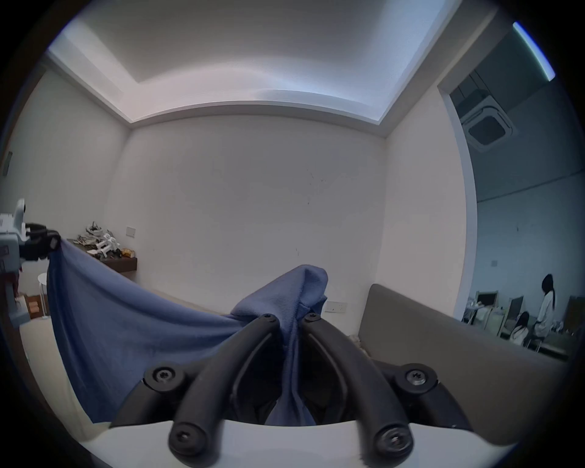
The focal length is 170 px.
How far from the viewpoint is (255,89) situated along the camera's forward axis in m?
1.316

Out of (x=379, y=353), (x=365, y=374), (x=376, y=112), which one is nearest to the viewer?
(x=365, y=374)

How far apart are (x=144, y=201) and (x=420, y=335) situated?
2.441m

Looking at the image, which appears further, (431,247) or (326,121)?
(326,121)

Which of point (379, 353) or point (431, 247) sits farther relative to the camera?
point (379, 353)

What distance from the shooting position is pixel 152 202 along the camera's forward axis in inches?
53.53

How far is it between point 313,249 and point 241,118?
1415 millimetres

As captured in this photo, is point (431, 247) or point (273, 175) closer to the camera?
point (431, 247)

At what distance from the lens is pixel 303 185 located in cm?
136.3

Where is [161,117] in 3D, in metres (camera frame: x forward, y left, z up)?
(1.328, 1.541, 1.371)

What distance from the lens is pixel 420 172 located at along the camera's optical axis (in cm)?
87.7

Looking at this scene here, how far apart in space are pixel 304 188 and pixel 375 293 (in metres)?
0.993

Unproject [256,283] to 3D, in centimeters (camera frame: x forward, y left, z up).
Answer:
(131.9, 29.0, -39.1)

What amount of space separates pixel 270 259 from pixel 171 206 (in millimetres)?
1074

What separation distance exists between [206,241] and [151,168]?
1112mm

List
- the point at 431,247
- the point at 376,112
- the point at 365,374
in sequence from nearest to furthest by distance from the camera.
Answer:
1. the point at 365,374
2. the point at 431,247
3. the point at 376,112

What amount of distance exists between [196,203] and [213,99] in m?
1.144

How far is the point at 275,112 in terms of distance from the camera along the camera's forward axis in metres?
1.356

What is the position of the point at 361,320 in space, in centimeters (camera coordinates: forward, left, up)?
(125.2, -57.7, -72.0)

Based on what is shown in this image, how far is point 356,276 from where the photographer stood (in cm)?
132.0

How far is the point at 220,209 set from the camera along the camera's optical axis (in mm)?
1353

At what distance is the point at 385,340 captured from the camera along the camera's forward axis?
851 millimetres

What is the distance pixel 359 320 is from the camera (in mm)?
1294
